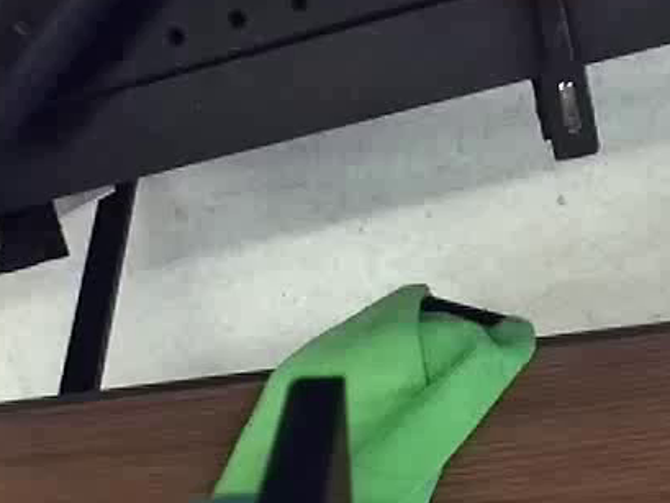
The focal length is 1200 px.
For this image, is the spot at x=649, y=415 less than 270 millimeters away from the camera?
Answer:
No.
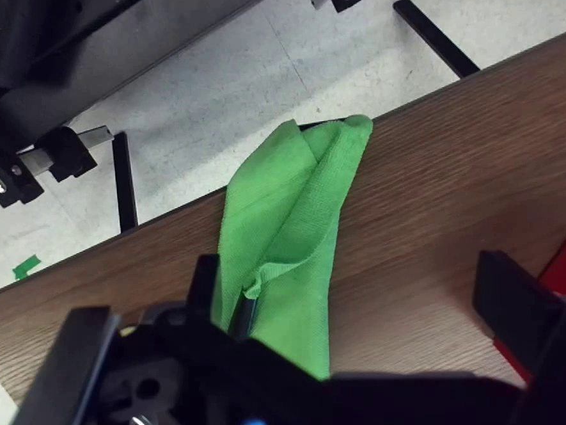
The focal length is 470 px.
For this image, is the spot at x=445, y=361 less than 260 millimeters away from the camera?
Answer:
No.
